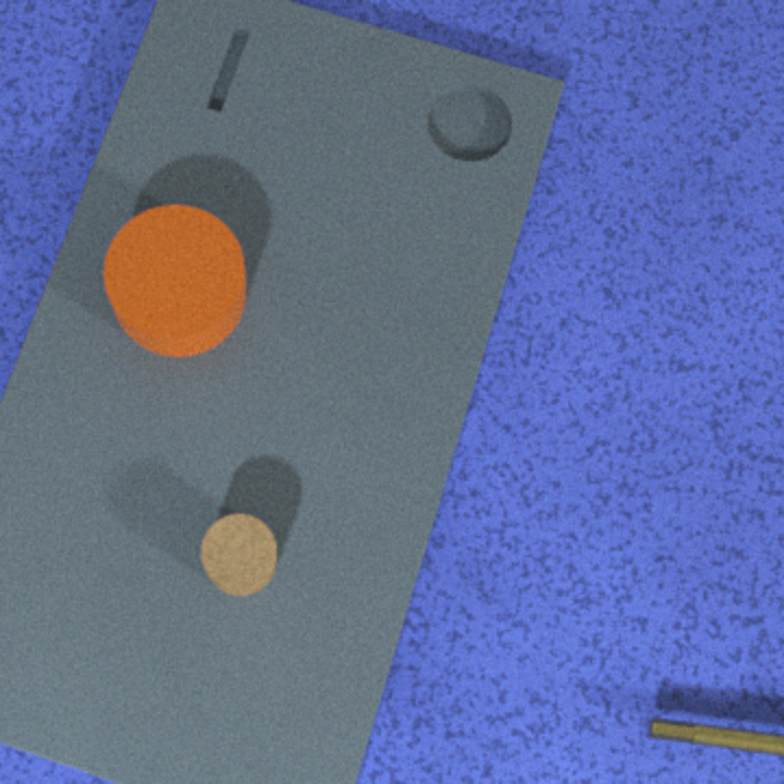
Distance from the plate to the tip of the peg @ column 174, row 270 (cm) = 1.7
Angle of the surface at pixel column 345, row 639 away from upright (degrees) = 90
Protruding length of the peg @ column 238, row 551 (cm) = 1.6
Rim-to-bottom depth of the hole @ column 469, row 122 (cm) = 0.4
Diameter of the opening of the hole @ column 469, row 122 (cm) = 2.4
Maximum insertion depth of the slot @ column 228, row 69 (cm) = 0.4
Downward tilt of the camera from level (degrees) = 75
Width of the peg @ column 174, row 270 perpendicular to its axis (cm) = 3.6
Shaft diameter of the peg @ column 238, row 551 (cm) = 1.8
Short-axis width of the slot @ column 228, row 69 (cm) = 0.4
